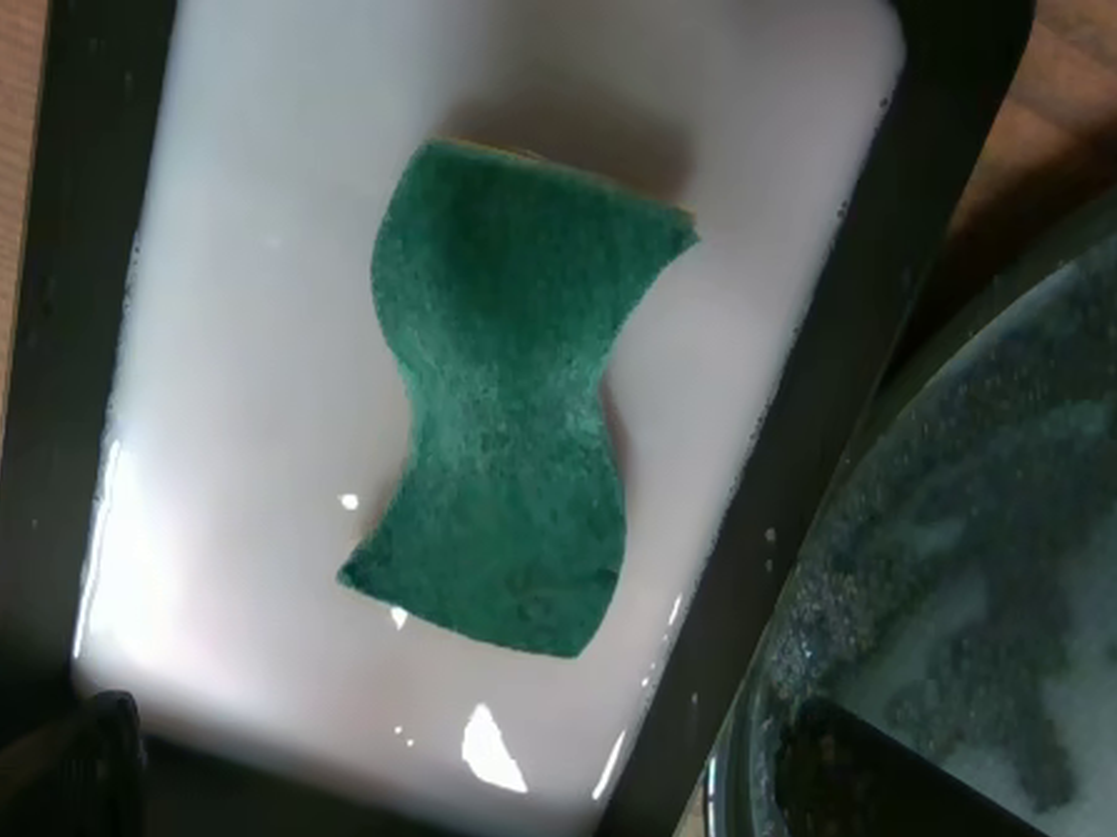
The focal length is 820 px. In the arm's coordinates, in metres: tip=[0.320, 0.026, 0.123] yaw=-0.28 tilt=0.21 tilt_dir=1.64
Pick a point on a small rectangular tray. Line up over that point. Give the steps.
Small rectangular tray: at (61, 376)
Going straight down, the gripper lands at: (493, 481)
Offset right in the image ≈ -0.108 m
Offset up in the image ≈ 0.022 m
Image right, in the arm's axes = (cos(yaw), sin(yaw)) = (cos(-0.28), sin(-0.28)) = (0.961, -0.276)
Image up, in the arm's axes = (-sin(yaw), cos(yaw)) = (0.276, 0.961)
Move = offset right × image right + offset up × image up = -0.108 × (0.961, -0.276) + 0.022 × (0.276, 0.961) = (-0.098, 0.051) m
Goal = tip + move = (0.320, 0.026) + (-0.098, 0.051) = (0.222, 0.077) m
Length of the move = √((-0.098)² + 0.051²) = 0.110 m
Lined up already (within 0.02 m)? 0.110 ≥ 0.02, so no
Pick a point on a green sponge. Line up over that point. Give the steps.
Green sponge: at (506, 403)
Going straight down, the gripper lands at: (493, 481)
Offset right in the image ≈ 0.003 m
Offset up in the image ≈ 0.019 m
Image right, in the arm's axes = (cos(yaw), sin(yaw)) = (cos(-0.28), sin(-0.28)) = (0.961, -0.276)
Image up, in the arm's axes = (-sin(yaw), cos(yaw)) = (0.276, 0.961)
Move = offset right × image right + offset up × image up = 0.003 × (0.961, -0.276) + 0.019 × (0.276, 0.961) = (0.008, 0.017) m
Goal = tip + move = (0.320, 0.026) + (0.008, 0.017) = (0.328, 0.043) m
Length of the move = √(0.008² + 0.017²) = 0.019 m
Lined up already (within 0.02 m)? 0.019 < 0.02, so yes
